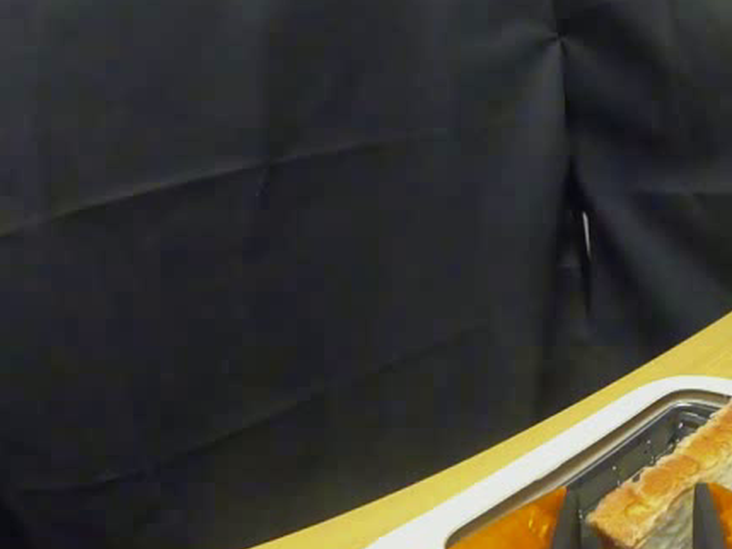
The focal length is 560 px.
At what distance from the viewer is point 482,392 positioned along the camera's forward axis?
95.9cm

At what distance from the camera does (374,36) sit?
82.5cm

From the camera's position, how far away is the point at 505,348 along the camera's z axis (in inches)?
38.33

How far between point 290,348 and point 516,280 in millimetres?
424

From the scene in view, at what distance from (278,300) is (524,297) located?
0.448 meters

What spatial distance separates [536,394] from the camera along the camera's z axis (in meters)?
1.008

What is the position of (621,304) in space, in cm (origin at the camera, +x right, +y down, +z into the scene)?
(48.2, 6.7, 98.0)

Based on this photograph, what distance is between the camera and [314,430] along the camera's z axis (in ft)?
2.790

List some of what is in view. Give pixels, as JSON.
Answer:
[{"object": "bread slice", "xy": [710, 464]}]

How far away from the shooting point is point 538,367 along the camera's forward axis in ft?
3.297

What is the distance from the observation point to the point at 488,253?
0.945 metres

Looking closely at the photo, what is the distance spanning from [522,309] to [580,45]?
592 mm

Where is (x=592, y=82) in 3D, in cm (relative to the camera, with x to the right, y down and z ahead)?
(39.4, -41.8, 92.9)

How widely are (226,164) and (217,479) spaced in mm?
509

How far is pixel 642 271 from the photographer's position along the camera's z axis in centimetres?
91.5
